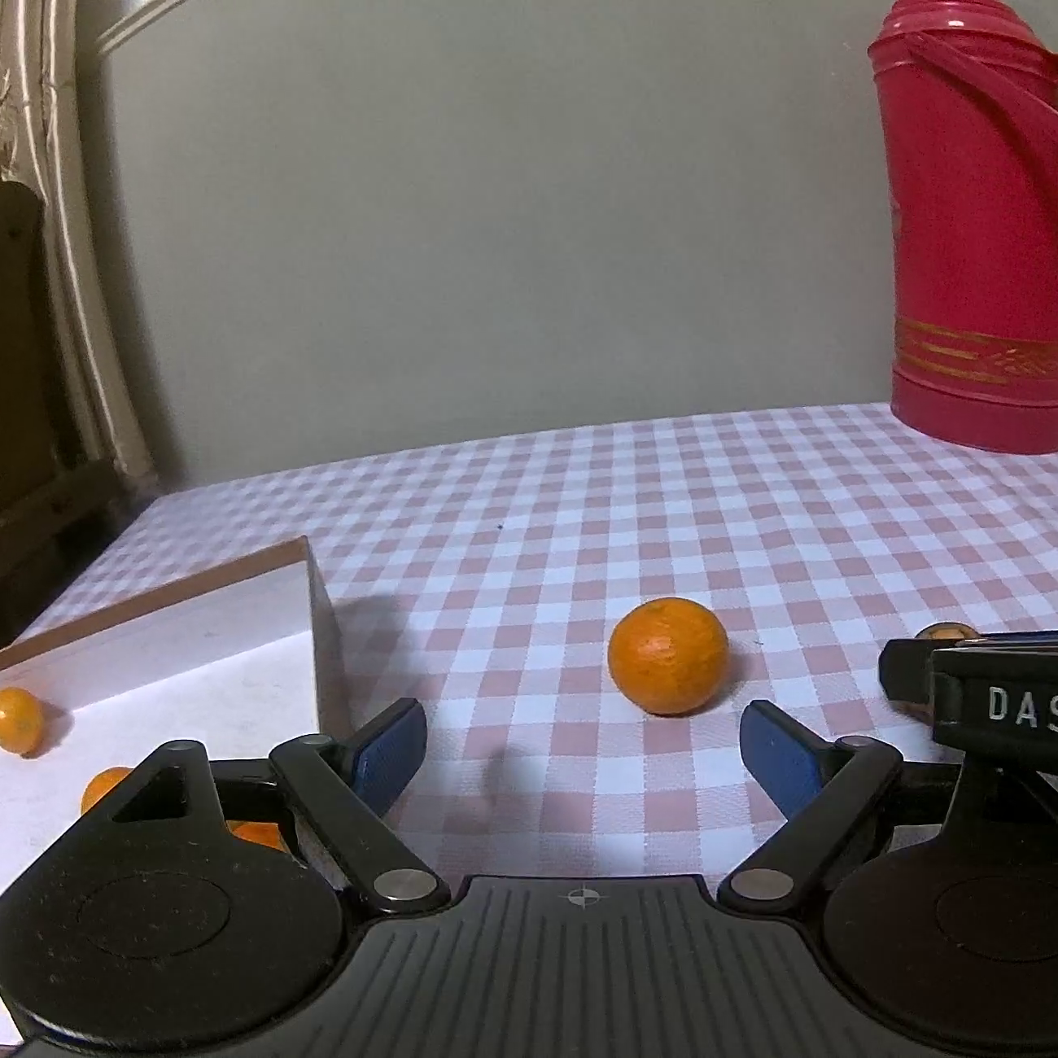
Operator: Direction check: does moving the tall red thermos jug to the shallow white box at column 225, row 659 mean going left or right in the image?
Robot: Left.
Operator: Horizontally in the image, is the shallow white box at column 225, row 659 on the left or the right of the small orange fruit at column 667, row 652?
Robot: Left.
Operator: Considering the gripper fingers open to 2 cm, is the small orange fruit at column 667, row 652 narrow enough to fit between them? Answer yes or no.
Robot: No.
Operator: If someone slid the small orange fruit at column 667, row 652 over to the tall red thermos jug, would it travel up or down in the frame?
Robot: Up.
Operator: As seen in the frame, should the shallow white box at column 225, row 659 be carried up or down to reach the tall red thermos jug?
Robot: Up.
